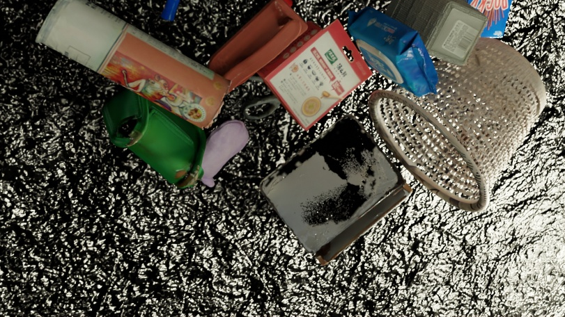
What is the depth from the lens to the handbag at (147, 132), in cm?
80.0
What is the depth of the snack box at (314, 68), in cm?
88.4
